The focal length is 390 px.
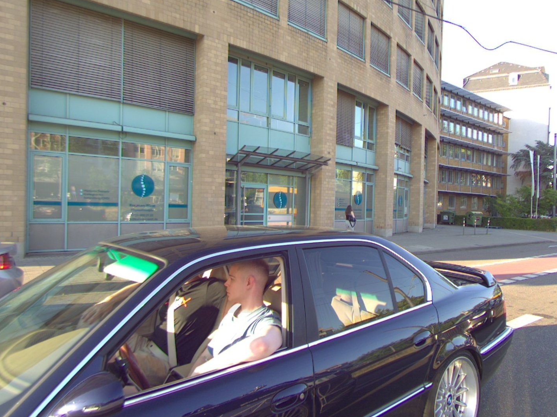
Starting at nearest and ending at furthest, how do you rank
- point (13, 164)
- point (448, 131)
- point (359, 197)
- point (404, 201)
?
point (13, 164) → point (359, 197) → point (404, 201) → point (448, 131)

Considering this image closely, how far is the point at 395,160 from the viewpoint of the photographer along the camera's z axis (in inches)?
897

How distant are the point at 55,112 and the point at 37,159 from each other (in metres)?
1.34

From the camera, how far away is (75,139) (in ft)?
42.4

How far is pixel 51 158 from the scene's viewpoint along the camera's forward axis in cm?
1157

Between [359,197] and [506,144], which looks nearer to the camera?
[359,197]

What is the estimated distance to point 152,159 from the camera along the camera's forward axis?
1293 cm

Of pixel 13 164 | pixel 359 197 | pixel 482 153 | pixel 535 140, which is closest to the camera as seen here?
pixel 13 164

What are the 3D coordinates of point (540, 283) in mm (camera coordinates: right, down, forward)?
(5883, 1612, 8346)

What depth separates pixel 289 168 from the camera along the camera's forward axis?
52.0 ft

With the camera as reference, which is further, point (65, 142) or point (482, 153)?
point (482, 153)

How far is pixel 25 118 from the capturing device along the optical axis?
10599 mm

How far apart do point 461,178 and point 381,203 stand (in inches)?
1345

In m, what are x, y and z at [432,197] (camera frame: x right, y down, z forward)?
(11.97, -0.80, 29.48)

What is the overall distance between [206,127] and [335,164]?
6.23 metres

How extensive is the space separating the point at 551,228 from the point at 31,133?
37.0 meters

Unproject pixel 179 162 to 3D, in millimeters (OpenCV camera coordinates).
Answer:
(-3288, -1490, 13439)

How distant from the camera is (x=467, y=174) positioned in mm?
49985

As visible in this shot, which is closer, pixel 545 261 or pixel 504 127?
pixel 545 261

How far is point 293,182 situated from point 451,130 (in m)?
38.6

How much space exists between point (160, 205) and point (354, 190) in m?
9.89

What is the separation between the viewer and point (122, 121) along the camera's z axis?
1243 centimetres

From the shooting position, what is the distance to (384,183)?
2045 centimetres
